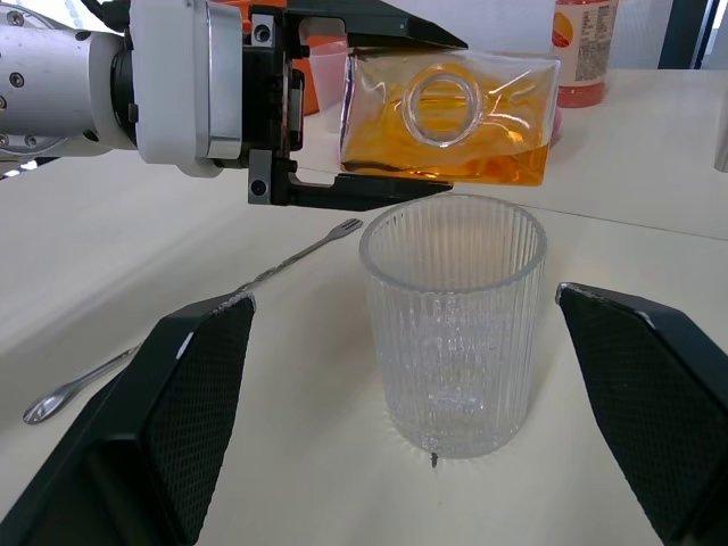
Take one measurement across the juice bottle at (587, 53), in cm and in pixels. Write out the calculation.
True span ~ 6.1 cm
Edge pixels: (554, 49), (608, 56)
Apparent span = sqrt((608 - 554)**2 + (56 - 49)**2) = 54 px
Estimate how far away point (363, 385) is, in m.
0.238
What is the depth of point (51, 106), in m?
0.171
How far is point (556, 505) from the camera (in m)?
0.174
